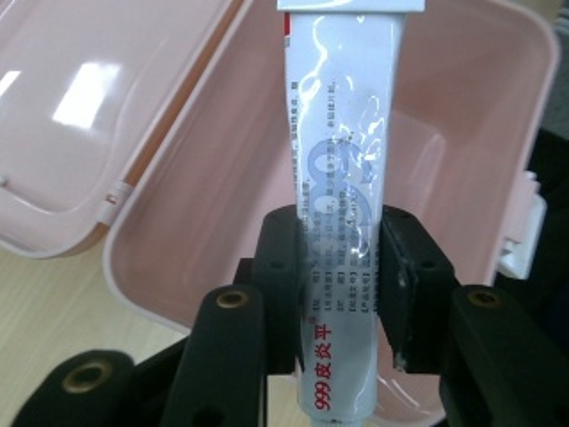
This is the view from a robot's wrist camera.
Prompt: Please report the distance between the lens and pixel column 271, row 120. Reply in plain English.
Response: Somewhere near 31.6 cm.

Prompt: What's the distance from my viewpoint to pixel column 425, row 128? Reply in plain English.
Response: The depth is 31.9 cm.

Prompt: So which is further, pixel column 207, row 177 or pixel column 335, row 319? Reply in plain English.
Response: My answer is pixel column 207, row 177.

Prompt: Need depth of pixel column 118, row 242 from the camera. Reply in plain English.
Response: 16.7 cm, roughly.

